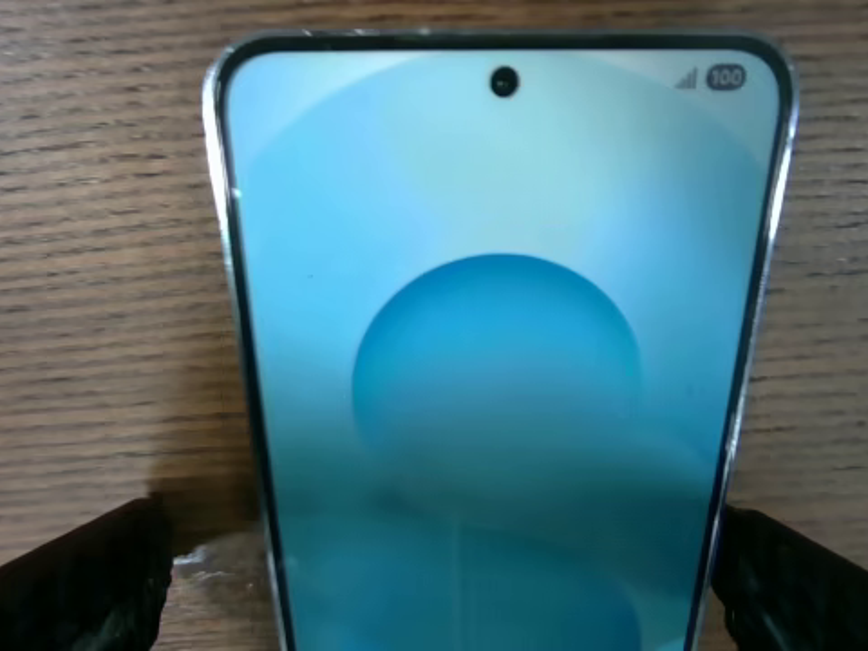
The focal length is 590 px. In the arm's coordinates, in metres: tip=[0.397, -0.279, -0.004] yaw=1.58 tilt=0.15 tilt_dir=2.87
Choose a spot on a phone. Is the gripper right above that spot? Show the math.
Phone: at (498, 192)
Where the gripper would land: (447, 534)
Offset right in the picture ≈ 0.007 m
Offset up in the picture ≈ 0.055 m
Picture right, in the arm's axes = (cos(yaw), sin(yaw)) = (cos(1.58), sin(1.58)) = (-0.009, 1.000)
Picture up, in the arm's axes = (-sin(yaw), cos(yaw)) = (-1.000, -0.009)
Move = offset right * picture right + offset up * picture up = 0.007 * (-0.009, 1.000) + 0.055 * (-1.000, -0.009) = (-0.055, 0.007) m
Target = tip + move = (0.397, -0.279) + (-0.055, 0.007) = (0.342, -0.272) m
Distance to move = sqrt((-0.055)^2 + 0.007^2) = 0.055 m
Lined up (within 0.02 m)? 0.055 >= 0.02, so no
